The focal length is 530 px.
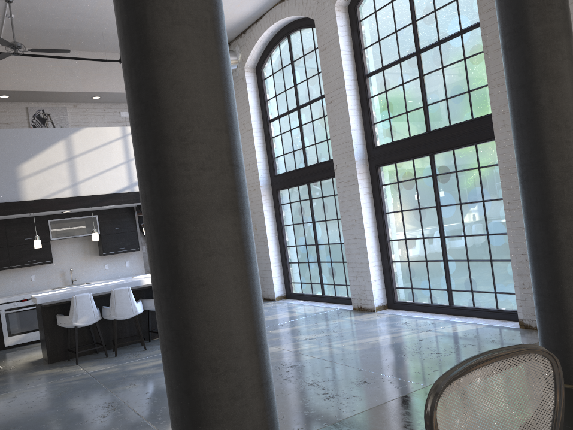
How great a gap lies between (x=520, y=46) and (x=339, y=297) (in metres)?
5.92

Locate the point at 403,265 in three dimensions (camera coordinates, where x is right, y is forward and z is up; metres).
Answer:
(1.76, 7.94, -0.76)

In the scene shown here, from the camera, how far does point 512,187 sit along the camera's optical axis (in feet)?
19.4

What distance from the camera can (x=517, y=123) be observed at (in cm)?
425

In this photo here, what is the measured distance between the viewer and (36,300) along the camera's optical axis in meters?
7.51

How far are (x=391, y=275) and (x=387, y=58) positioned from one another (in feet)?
10.6

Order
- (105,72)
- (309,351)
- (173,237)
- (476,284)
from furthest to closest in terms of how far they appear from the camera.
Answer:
(105,72)
(476,284)
(309,351)
(173,237)

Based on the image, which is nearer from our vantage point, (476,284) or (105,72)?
(476,284)

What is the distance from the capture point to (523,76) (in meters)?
4.14

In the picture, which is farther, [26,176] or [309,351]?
[26,176]

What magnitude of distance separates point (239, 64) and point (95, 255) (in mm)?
4840

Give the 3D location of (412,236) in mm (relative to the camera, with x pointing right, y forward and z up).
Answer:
(1843, 7722, -311)

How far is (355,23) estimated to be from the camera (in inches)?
323

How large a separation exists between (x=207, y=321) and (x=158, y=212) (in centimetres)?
54

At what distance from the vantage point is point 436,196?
7.23 meters

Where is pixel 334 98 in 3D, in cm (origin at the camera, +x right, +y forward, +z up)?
(76, 840, 183)

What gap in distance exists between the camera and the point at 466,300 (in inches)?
276

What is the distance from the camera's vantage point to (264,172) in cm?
1078

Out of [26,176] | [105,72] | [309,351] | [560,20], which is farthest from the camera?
[105,72]

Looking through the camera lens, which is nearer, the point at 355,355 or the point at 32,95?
the point at 355,355

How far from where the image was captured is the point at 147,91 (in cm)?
242

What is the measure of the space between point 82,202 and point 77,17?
10.4 feet

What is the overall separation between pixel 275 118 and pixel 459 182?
15.2 ft
